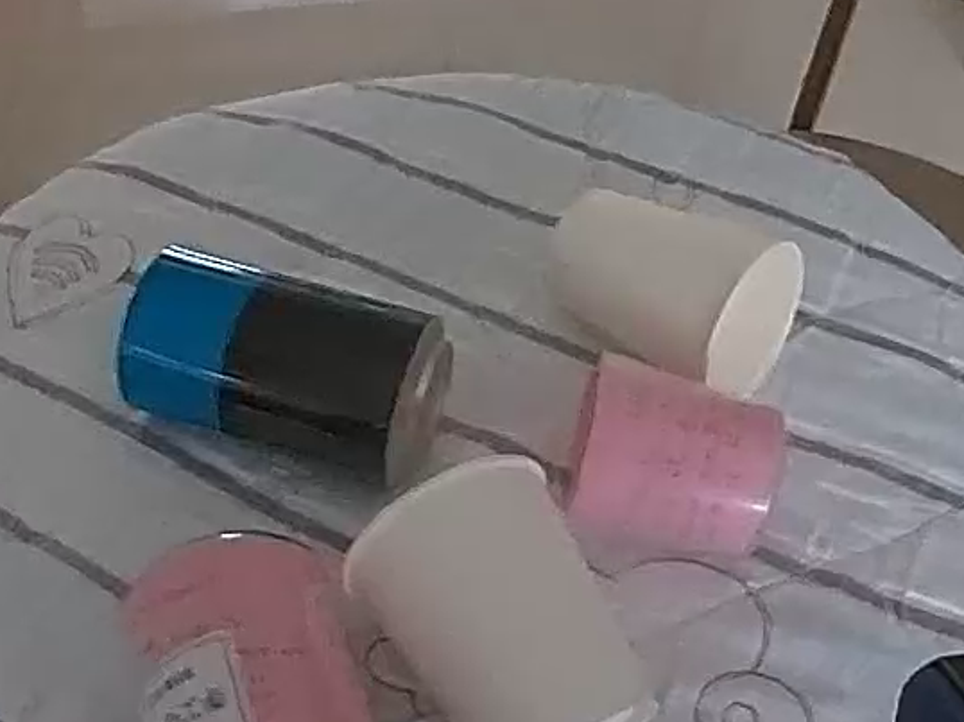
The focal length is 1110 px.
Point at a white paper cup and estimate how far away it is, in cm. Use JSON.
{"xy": [475, 572], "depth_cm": 31.8}
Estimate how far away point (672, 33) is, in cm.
215.6
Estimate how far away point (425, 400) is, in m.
0.39
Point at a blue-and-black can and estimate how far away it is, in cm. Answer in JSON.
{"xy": [335, 377], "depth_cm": 37.8}
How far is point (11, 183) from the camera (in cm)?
172.6
